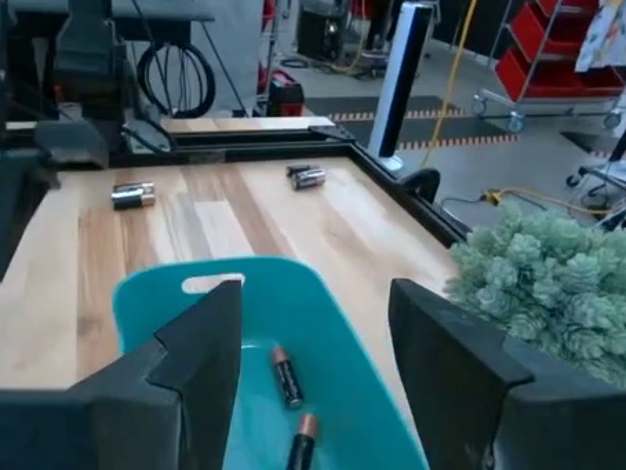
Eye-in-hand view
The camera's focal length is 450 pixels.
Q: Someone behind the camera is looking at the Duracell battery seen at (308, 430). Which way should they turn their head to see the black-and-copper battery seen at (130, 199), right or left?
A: left
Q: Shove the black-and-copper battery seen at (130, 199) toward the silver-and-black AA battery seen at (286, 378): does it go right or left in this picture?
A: right
